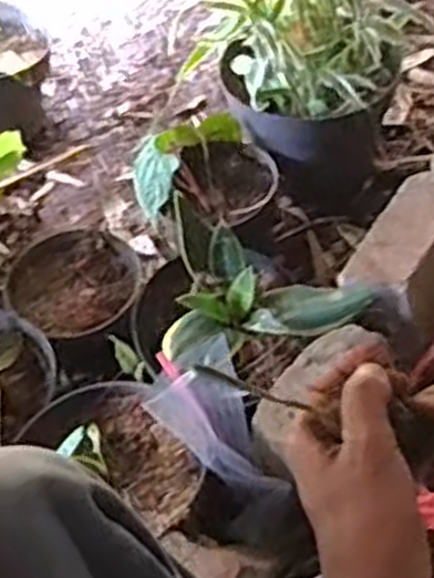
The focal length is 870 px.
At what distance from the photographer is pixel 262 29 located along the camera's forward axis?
0.963 meters

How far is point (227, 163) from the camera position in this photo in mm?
1036

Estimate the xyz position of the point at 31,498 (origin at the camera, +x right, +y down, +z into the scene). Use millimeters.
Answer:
(-72, 83, 350)

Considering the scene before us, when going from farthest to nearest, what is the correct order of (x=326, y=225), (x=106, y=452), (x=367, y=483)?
(x=326, y=225), (x=106, y=452), (x=367, y=483)

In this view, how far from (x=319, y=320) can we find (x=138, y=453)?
0.708ft

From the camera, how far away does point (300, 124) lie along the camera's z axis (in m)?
1.037

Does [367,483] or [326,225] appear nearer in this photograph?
[367,483]

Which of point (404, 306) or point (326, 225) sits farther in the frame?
point (326, 225)

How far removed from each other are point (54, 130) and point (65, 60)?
0.168 meters

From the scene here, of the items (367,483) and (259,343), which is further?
(259,343)

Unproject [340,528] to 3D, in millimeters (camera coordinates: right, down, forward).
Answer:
(58, 113, 405)

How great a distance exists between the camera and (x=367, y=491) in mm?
405

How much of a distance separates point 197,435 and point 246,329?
14.3 centimetres

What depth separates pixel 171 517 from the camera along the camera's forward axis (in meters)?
0.745

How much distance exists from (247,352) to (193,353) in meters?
0.093

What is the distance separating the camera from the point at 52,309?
0.963m

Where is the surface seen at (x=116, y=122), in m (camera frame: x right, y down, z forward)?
(-0.144, -0.243, 1.289)

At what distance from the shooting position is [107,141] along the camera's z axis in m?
1.264

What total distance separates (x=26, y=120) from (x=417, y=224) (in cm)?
64.2

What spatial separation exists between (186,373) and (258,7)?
0.440 m

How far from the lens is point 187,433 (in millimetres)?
761

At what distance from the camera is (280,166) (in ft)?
3.484

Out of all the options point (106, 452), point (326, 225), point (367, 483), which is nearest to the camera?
point (367, 483)
